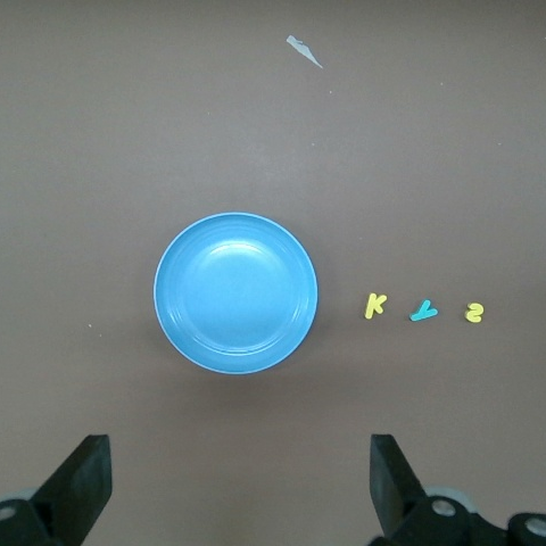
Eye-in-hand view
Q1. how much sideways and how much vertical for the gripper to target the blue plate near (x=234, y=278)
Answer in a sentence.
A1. The in-plane displacement between the gripper axis and the blue plate near (x=234, y=278) amounts to 1.3 inches left and 1.1 inches up.

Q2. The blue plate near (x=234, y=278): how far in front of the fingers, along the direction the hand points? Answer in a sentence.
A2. Measured along the approach axis, the fingertips are short of the blue plate near (x=234, y=278) by 15.3 inches.

